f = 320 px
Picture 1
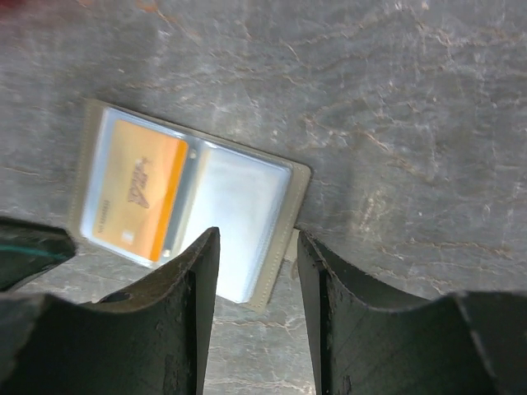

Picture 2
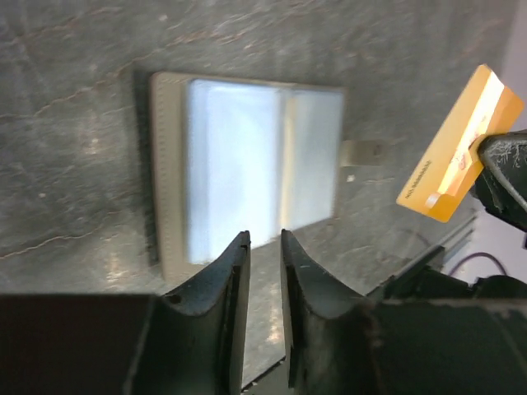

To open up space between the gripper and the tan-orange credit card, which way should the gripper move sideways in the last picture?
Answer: Left.
